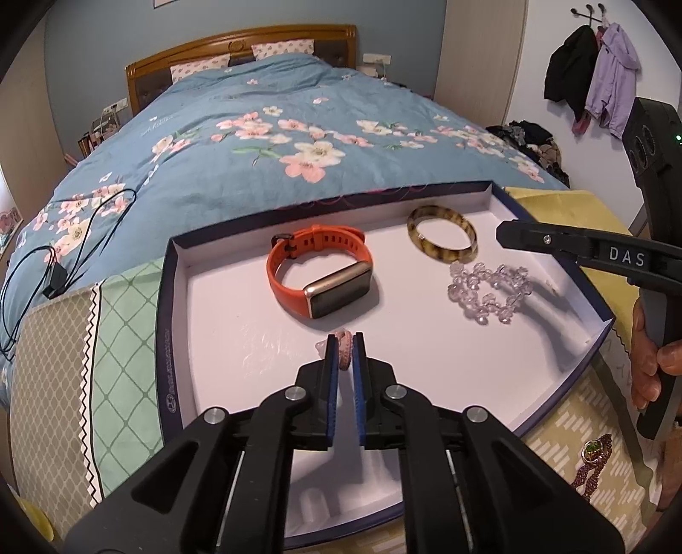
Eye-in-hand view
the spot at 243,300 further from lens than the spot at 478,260 no
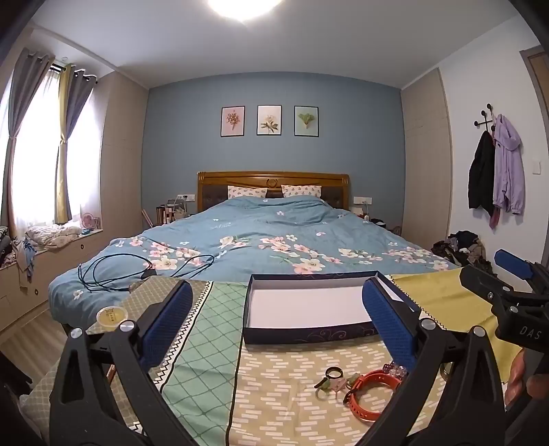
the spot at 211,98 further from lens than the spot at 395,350 yes
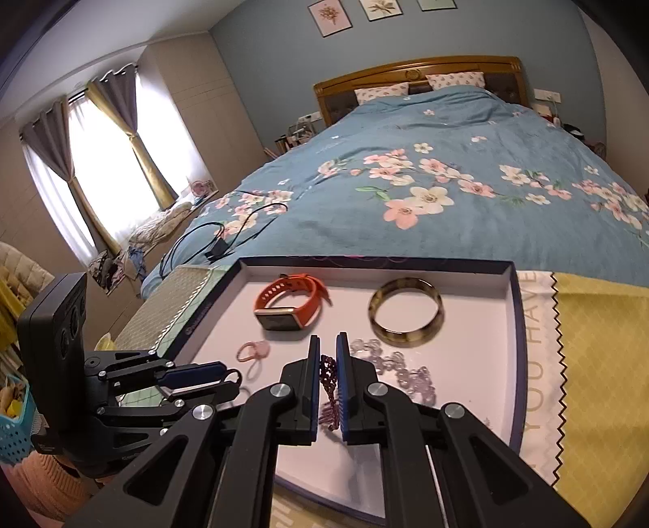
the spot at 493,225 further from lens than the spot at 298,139 no
